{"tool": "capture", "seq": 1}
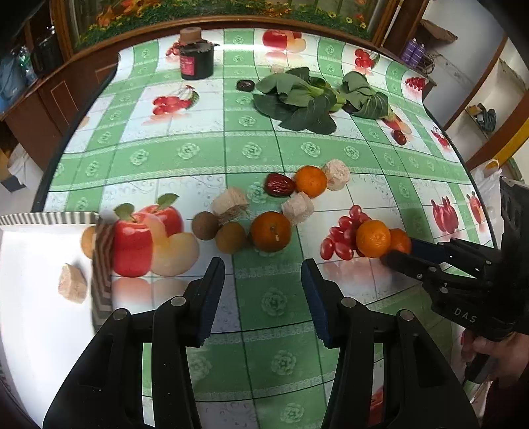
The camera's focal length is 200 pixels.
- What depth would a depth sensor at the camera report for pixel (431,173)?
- Pixel (431,173) sits about 25.7 centimetres away.
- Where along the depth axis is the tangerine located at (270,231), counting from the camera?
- It's roughly 14.4 centimetres from the lens.
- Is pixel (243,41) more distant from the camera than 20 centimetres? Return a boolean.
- True
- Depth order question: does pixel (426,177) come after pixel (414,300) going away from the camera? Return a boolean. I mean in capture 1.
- True
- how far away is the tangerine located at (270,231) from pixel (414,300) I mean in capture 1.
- Somewhere around 18.1 centimetres.
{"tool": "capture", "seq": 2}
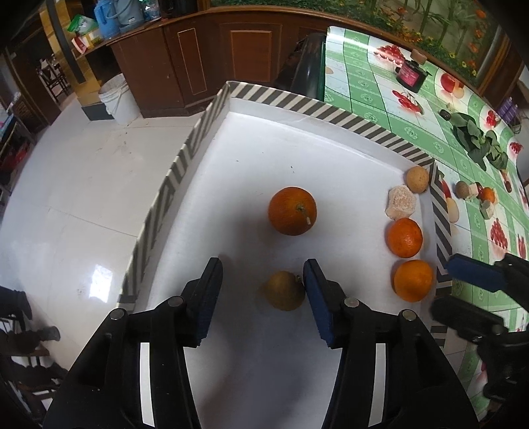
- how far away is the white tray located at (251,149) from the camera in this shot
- About 16.5 centimetres.
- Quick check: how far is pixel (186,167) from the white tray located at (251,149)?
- My estimate is 6.0 centimetres.
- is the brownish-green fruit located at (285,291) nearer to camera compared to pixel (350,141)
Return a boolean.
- True
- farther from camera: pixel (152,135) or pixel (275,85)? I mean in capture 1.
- I think pixel (275,85).
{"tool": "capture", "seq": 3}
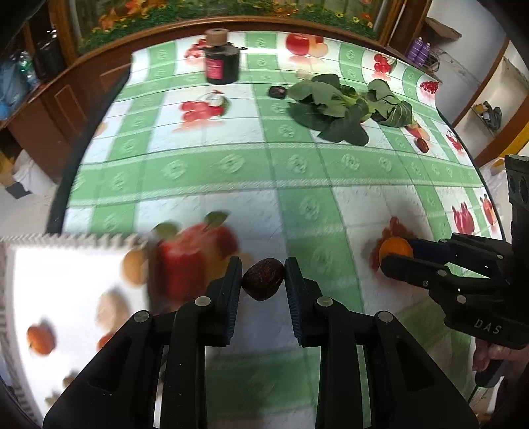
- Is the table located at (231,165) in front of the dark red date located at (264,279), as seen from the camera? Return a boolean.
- False
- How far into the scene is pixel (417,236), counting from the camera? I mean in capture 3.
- About 18.6 centimetres.
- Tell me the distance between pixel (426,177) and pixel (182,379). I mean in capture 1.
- About 37.3 centimetres apart.
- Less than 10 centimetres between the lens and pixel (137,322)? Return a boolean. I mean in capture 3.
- True
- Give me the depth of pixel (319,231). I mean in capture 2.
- It's 14.5 centimetres away.
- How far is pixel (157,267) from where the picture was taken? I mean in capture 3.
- Looks like 14.8 centimetres.
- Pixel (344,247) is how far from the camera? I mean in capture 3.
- Looks like 17.4 centimetres.
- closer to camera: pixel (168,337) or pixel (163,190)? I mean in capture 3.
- Looks like pixel (168,337).
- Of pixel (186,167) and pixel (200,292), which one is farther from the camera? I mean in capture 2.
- Pixel (186,167), I'd say.
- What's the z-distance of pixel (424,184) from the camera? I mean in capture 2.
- 15.5 centimetres, roughly.
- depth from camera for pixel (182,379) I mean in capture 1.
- 4.1 centimetres.
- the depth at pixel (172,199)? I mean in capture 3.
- I'd estimate 17.6 centimetres.
